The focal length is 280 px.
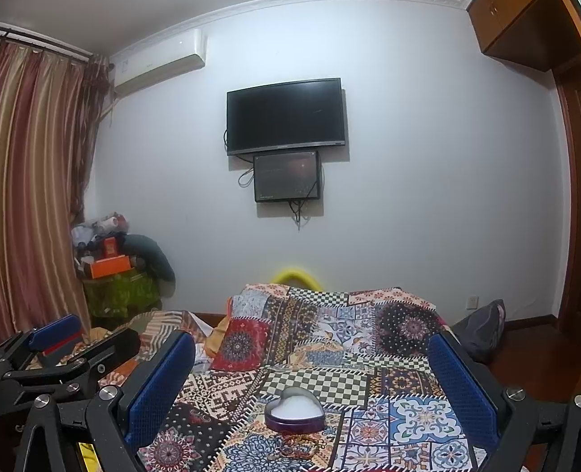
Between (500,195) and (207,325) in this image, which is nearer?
(207,325)

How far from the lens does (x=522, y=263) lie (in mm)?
1419

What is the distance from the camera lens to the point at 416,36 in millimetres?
1379

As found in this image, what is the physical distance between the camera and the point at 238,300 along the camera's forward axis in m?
0.959

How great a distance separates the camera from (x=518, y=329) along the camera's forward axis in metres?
1.462

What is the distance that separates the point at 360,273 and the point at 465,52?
1.739 metres

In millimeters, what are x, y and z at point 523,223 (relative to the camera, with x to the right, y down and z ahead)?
(1567, -119, 1389)

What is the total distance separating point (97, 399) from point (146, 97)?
236.1 centimetres

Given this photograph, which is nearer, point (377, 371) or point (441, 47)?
point (377, 371)

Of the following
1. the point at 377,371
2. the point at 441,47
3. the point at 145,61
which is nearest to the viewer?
the point at 377,371

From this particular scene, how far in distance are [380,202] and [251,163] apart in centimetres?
83.0

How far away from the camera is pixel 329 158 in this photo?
1.607 metres

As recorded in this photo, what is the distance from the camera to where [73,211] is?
171.3cm

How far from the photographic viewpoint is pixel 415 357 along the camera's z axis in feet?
2.309

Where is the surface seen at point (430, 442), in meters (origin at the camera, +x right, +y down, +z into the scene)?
(0.211, 0.312, 0.294)

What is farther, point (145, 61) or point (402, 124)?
point (145, 61)

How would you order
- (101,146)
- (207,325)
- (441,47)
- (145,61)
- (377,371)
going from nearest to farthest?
(377,371) → (207,325) → (441,47) → (145,61) → (101,146)

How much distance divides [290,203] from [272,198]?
119mm

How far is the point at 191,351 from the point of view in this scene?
0.105 m

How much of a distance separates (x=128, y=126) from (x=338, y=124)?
64.75 inches

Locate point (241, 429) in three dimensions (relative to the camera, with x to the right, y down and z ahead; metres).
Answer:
(-0.089, 0.322, 0.379)

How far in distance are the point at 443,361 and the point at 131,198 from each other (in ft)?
7.422

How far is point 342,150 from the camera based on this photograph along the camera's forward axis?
1.587m
